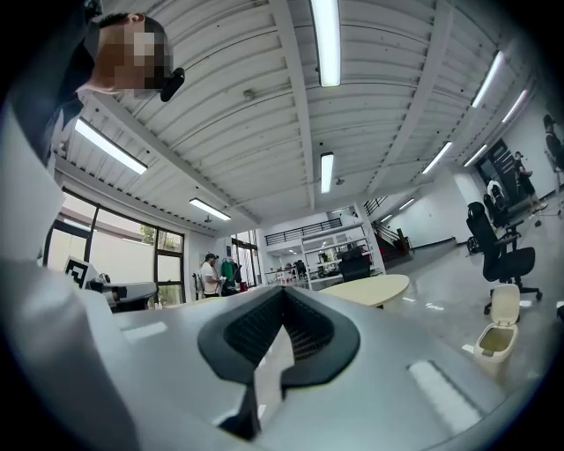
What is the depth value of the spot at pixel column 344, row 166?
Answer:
About 269.5 cm
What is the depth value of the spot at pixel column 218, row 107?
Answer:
About 118.3 cm
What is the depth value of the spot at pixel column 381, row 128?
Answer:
About 175.4 cm
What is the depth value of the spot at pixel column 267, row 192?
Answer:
About 318.7 cm
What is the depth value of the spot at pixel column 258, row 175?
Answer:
About 254.9 cm
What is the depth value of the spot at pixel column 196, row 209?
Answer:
About 314.4 cm
